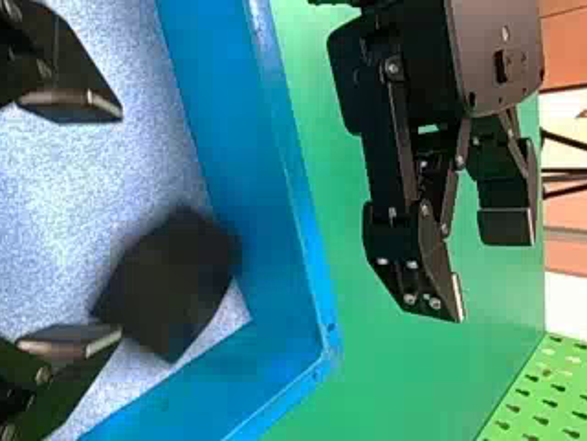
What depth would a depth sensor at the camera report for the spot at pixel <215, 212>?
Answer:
Maybe 31.7 cm.
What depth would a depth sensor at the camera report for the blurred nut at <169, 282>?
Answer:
Maybe 28.6 cm.
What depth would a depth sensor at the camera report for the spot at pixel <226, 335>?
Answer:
Maybe 33.2 cm.
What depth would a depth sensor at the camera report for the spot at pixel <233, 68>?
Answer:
Maybe 24.4 cm.
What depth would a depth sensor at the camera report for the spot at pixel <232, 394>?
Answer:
Maybe 27.1 cm.
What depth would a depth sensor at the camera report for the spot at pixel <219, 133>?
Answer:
Maybe 27.7 cm.
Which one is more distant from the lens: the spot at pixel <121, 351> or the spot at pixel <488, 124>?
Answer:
The more distant is the spot at pixel <121, 351>.
